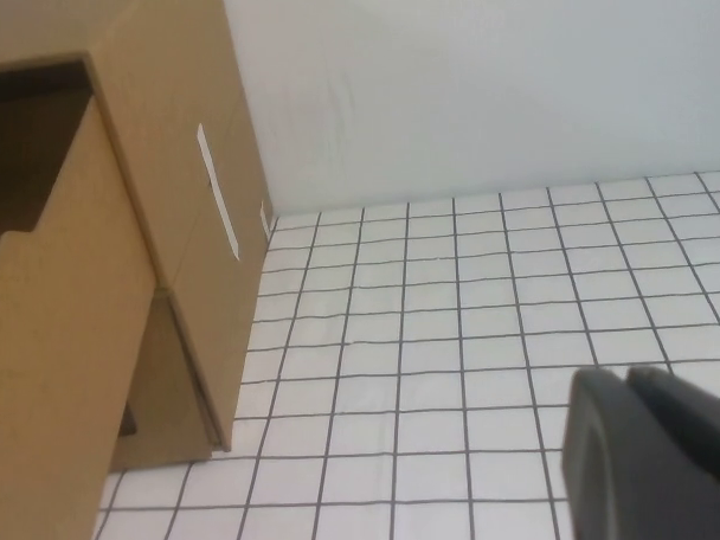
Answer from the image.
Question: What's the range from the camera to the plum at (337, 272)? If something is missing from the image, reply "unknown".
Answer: unknown

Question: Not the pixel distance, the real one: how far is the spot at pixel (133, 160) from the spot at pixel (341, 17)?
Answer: around 33.9 centimeters

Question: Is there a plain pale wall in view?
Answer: yep

